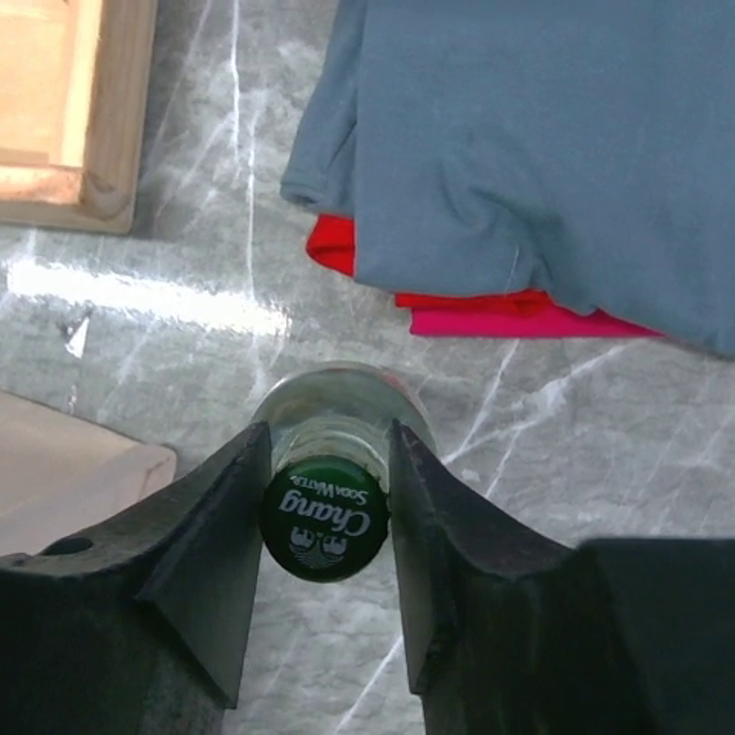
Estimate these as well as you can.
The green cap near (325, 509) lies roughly 3 cm from the fingertips.
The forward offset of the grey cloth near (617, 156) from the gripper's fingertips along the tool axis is 13 cm.
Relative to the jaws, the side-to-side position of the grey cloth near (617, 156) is 11 cm to the right.
